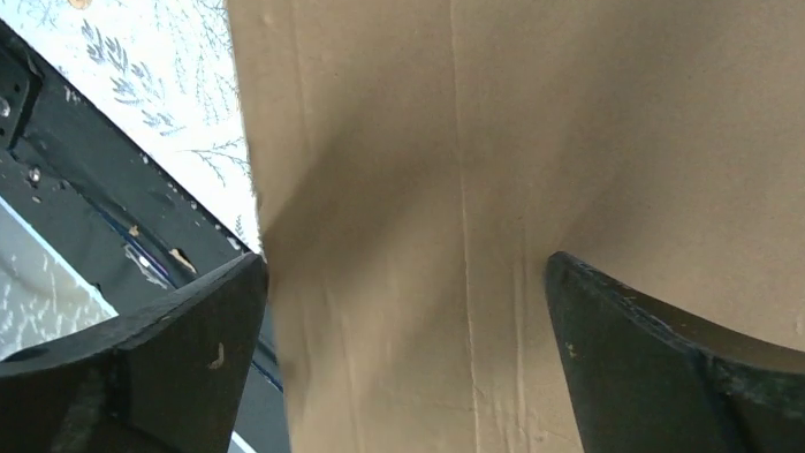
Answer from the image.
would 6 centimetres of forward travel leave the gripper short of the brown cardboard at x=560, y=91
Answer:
No.
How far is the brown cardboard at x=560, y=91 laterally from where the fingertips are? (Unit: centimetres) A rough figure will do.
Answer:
Roughly 4 centimetres to the right.
